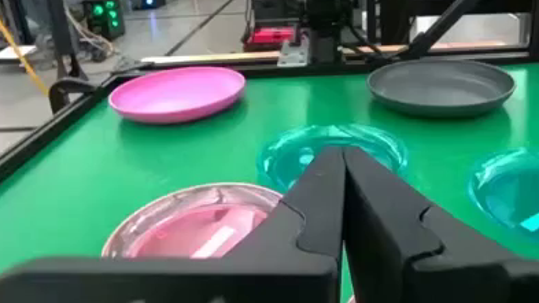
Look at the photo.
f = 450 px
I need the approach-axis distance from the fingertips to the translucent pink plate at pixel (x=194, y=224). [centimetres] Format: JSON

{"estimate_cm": 23.0}

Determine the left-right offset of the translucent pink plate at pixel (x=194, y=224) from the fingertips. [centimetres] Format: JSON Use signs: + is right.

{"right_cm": -10.6}

